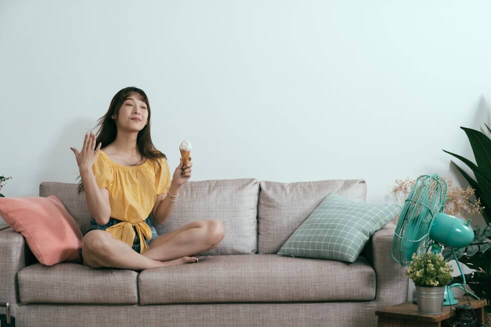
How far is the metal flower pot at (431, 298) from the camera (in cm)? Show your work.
Edge pixels: (429, 287), (429, 315)
True size ~ 11.4 cm
Size in pixels = 315 - 287 = 28 px
Focal length ~ 500 px
Depth = focal length * true size / size in pixels = 500 * 11.4 / 28 = 203.6 cm
